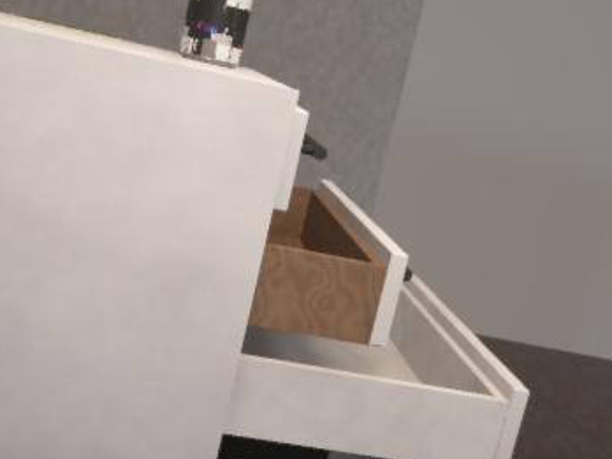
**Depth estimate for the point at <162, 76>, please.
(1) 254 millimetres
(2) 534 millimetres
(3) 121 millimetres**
2

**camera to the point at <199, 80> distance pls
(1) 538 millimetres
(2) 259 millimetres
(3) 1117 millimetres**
1

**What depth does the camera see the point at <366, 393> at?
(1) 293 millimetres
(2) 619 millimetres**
2

